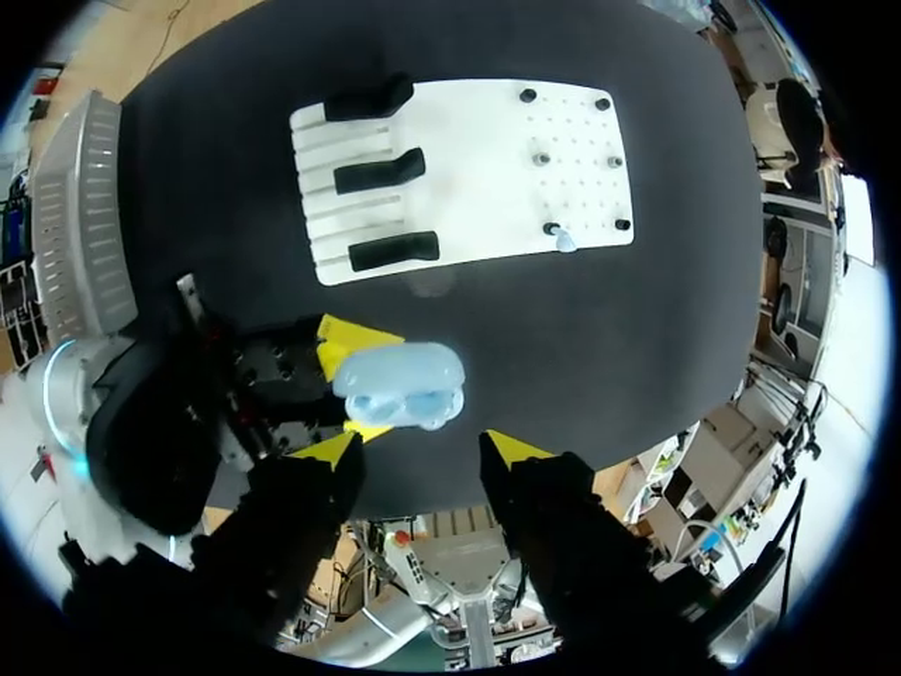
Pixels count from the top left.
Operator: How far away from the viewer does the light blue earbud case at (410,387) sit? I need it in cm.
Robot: 10.1 cm
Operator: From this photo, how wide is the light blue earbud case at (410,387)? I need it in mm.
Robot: 47 mm
